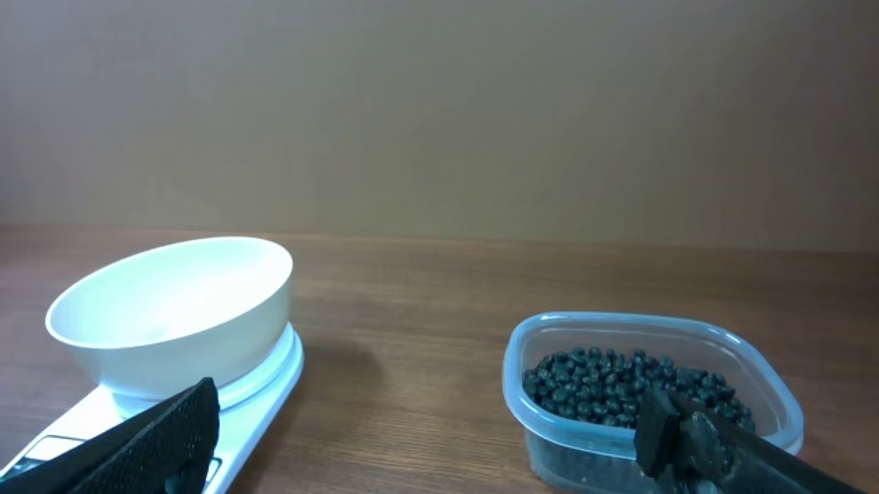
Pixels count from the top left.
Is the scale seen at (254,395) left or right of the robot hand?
Left.
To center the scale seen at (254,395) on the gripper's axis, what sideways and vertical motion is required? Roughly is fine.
14 centimetres left, then 17 centimetres down.
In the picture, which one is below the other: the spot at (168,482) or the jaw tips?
The spot at (168,482).
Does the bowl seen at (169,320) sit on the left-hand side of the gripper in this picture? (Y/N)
Y.
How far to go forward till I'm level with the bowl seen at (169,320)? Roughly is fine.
Around 26 centimetres.
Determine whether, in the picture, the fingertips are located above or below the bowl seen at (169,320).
Below.
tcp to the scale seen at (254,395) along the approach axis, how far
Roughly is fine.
Around 18 centimetres.
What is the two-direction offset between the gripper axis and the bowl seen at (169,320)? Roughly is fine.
24 centimetres left, then 15 centimetres down.
